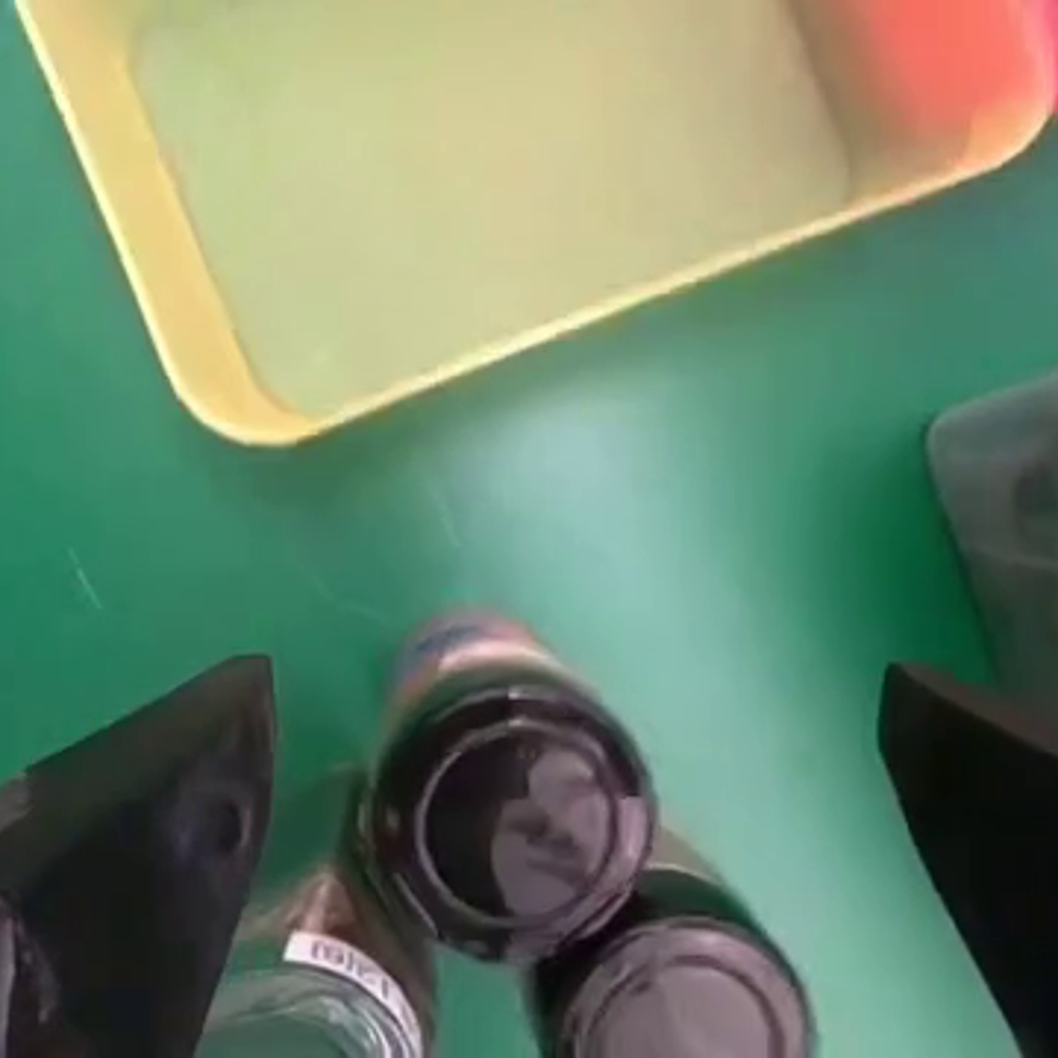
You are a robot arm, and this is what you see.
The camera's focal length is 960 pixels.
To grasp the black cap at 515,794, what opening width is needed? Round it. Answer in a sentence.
The breadth of the black cap at 515,794 is about 4 cm.
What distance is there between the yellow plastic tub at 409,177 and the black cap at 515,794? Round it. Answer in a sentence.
The segment joining the yellow plastic tub at 409,177 and the black cap at 515,794 has a length of 16 cm.
